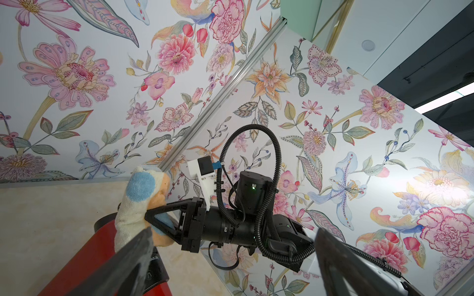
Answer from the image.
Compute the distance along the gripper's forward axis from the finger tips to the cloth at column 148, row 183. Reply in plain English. The approach-axis offset between the TCP and the cloth at column 148, row 183 is 0.149 meters.
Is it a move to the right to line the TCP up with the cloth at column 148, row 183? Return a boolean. False
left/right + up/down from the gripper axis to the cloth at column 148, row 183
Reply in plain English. To center the cloth at column 148, row 183 on the tool axis, the gripper moves 0.137 meters left and 0.084 meters down.
